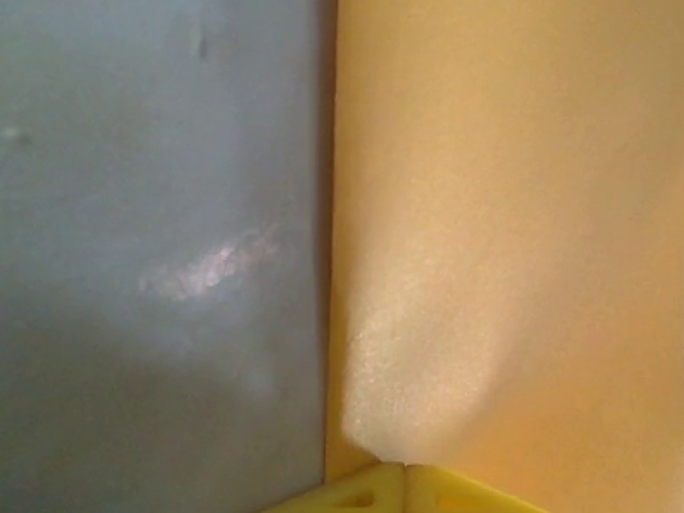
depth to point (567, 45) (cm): 9.4
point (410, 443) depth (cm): 9.3
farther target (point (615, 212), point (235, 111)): point (615, 212)
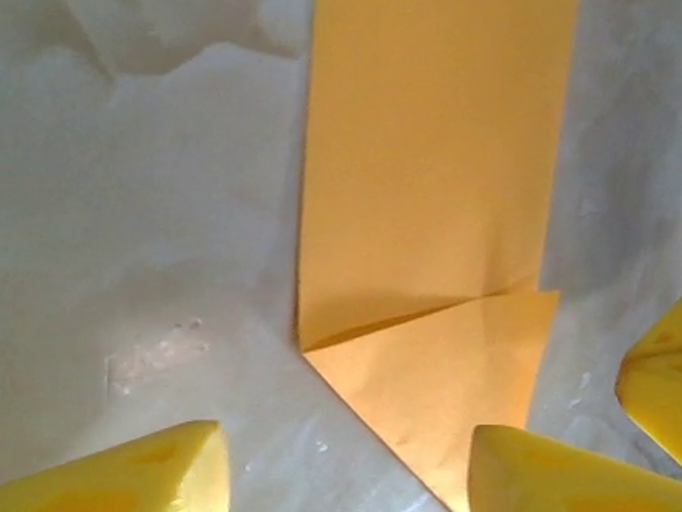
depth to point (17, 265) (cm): 8.6
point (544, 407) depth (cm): 22.3
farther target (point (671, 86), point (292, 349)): point (671, 86)
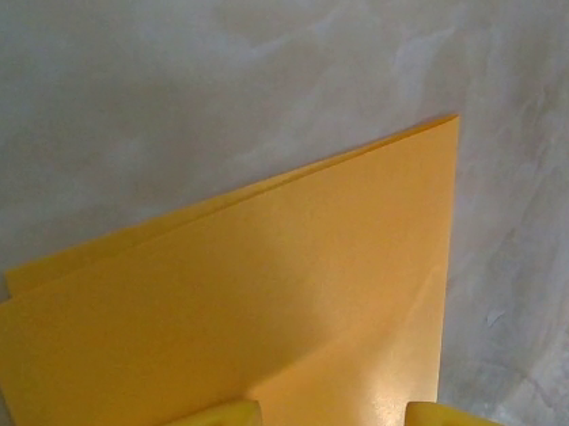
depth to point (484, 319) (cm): 16.6
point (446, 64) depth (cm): 11.1
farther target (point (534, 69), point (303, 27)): point (534, 69)
